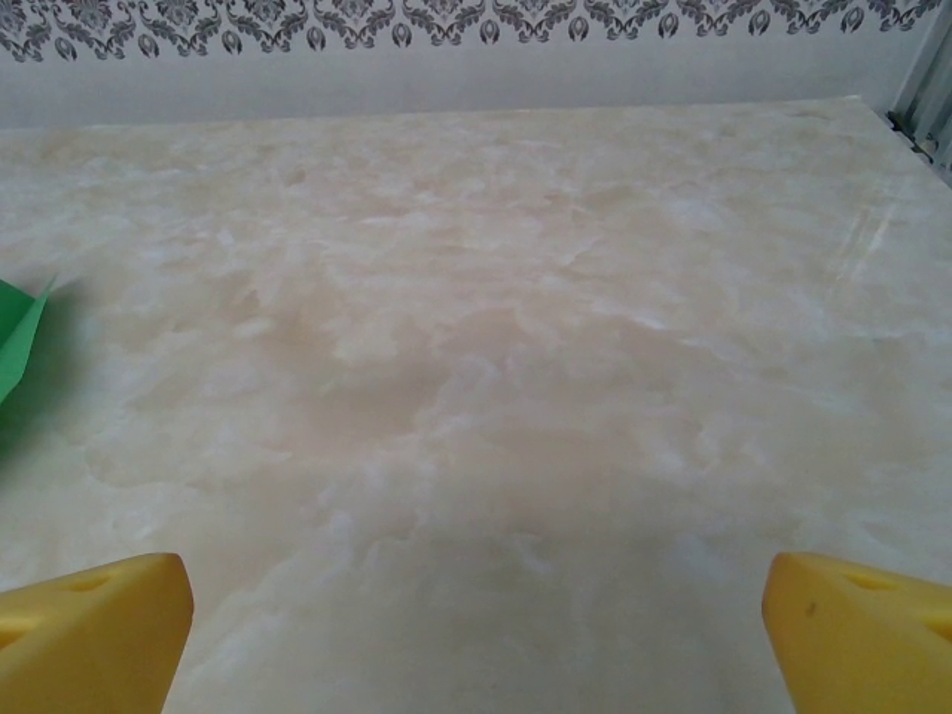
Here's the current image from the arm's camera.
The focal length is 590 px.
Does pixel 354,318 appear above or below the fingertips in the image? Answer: above
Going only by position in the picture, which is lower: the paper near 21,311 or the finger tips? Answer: the finger tips
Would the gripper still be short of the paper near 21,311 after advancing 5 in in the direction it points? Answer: yes
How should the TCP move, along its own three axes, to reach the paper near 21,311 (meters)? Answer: left 0.211 m, then down 0.023 m, then forward 0.185 m
